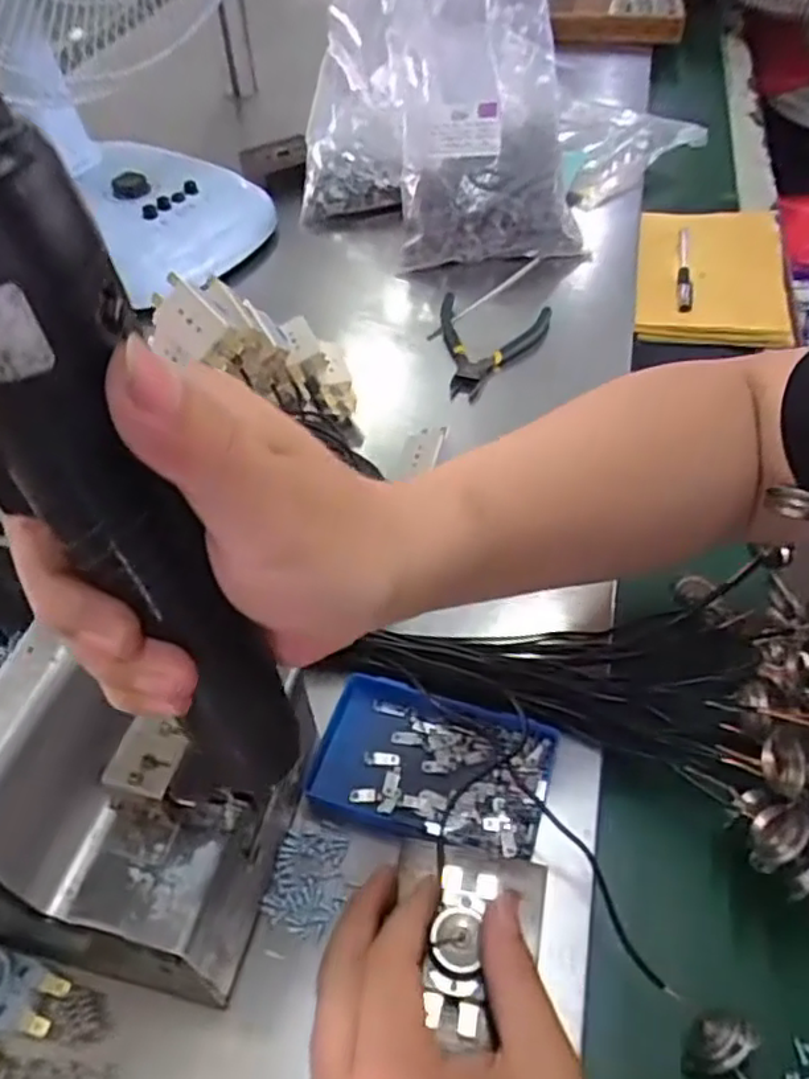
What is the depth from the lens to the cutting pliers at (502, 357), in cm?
60.4
